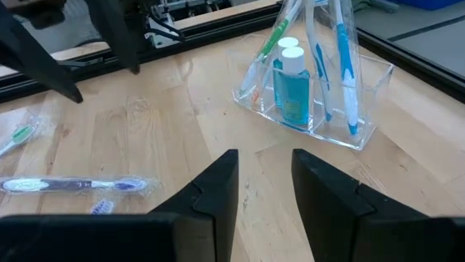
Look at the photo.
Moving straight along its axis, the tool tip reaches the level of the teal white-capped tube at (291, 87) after 7.3 inches.
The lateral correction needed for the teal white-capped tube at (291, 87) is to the right.
